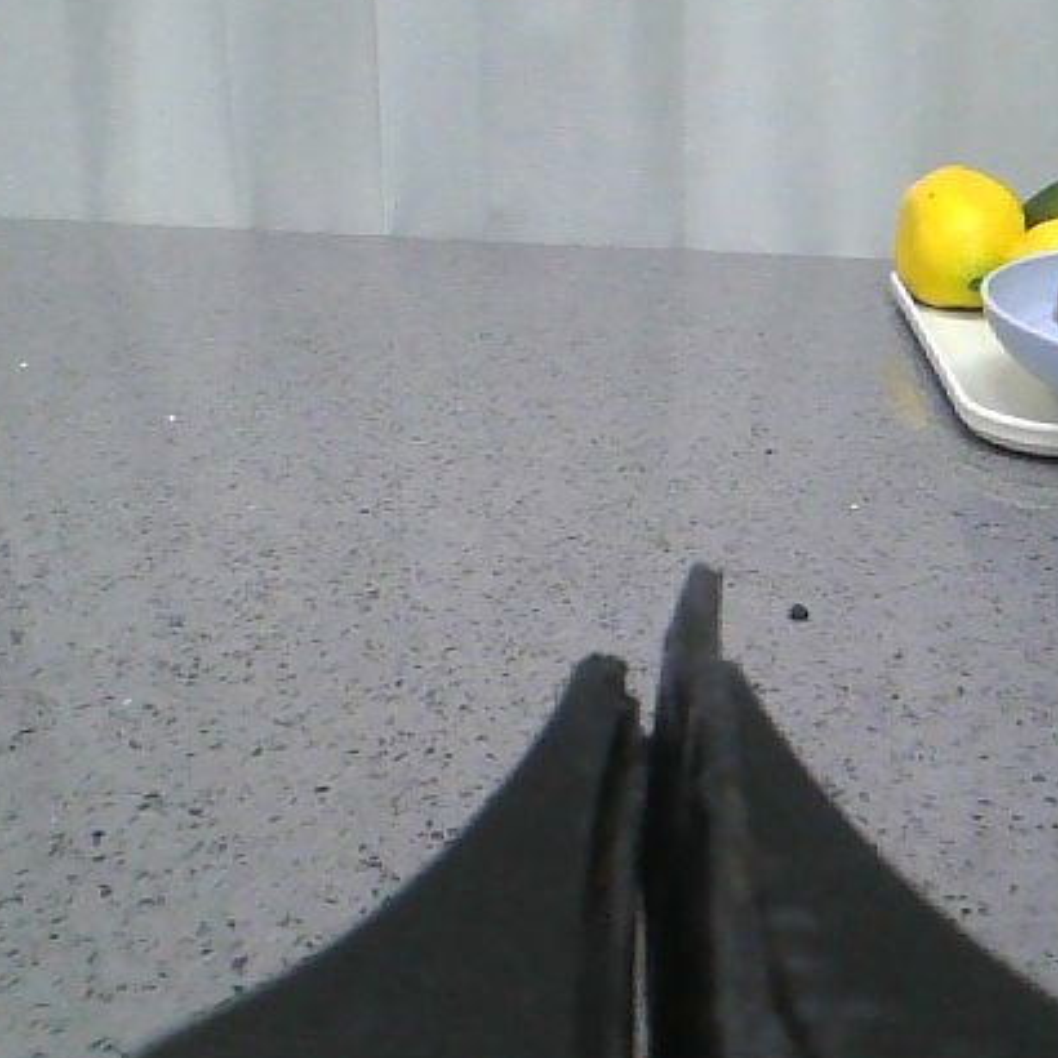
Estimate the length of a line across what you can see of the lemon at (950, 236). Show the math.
Physical span: about 6.8 cm
Opposite edges: (917, 295), (986, 174)
Span in the image = sqrt((986 - 917)^2 + (295 - 174)^2) = 139 px
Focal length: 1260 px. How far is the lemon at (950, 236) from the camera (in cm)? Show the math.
Depth = focal length * physical span / span in the image = 1260 * 6.8 / 139 = 61.6 cm
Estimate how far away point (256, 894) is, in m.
0.235
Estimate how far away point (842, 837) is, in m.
0.087
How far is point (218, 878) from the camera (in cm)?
23.8
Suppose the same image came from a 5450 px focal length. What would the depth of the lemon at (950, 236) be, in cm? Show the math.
Depth = focal length * physical span / span in the image = 5450 * 6.8 / 139 = 266.6 cm
